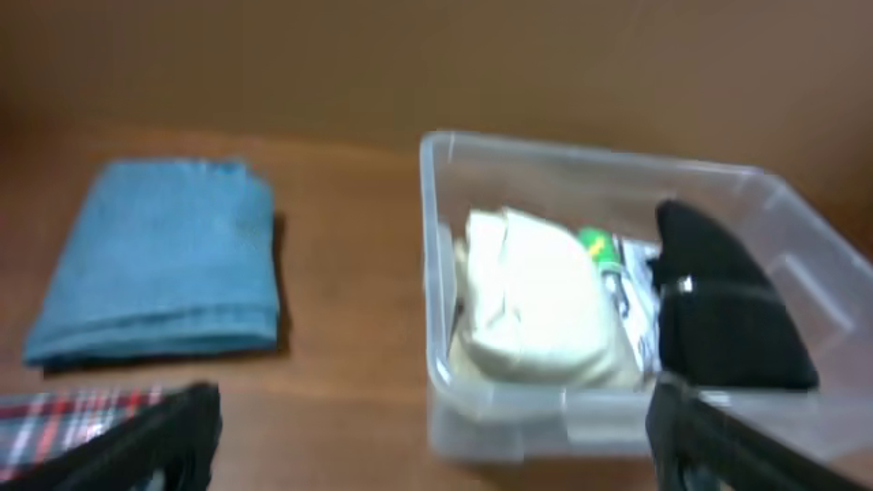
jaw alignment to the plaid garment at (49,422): Left 237 mm / down 141 mm.
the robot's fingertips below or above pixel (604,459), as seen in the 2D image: Above.
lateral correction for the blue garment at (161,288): Left.
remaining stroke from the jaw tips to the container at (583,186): 371 mm.
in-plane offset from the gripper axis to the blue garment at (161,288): Left 226 mm / down 116 mm.
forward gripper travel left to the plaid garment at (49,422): 121 mm.
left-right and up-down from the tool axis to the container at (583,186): Right 150 mm / down 74 mm.
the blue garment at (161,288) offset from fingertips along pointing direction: 236 mm.
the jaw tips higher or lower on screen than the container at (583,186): Lower.
